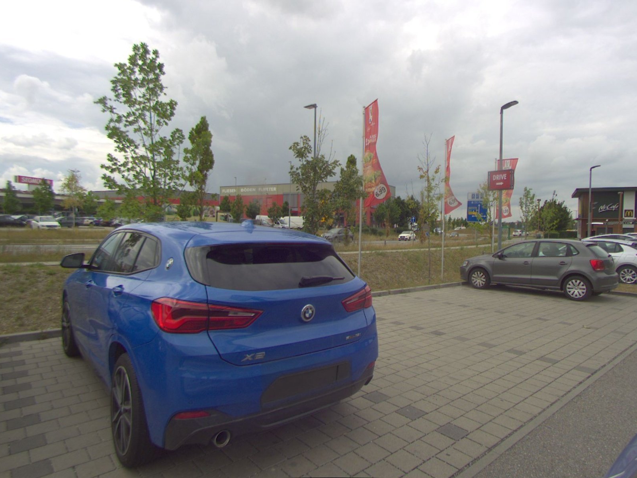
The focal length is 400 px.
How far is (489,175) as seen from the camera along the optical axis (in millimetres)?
13905

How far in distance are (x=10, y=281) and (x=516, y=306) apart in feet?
41.1

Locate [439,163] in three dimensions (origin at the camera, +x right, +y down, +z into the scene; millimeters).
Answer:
(5796, -3469, 18573)

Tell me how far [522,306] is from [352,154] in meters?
20.1

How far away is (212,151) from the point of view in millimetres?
20086

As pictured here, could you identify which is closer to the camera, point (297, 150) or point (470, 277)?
point (470, 277)

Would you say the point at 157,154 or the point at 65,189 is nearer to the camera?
the point at 157,154

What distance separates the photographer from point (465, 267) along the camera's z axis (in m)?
11.5

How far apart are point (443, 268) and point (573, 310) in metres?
14.1

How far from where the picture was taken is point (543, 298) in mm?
9082

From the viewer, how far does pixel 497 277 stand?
35.0ft

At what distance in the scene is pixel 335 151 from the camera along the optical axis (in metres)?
13.2

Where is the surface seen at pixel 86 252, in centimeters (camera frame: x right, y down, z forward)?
(-229, 13, 402)

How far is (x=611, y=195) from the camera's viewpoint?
68.8m

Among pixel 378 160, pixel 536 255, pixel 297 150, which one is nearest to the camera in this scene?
pixel 536 255

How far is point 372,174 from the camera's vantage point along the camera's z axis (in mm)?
15605

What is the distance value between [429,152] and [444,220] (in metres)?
4.42

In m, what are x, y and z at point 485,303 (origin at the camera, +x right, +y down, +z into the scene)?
(3.61, 1.34, 8.39)

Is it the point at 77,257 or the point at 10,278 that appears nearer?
the point at 77,257

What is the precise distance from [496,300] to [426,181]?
1124 centimetres

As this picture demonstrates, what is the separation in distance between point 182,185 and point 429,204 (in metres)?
11.8

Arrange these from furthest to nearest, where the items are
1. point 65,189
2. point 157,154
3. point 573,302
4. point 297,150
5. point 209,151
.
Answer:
point 65,189
point 209,151
point 297,150
point 157,154
point 573,302

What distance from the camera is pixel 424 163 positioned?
61.6 ft
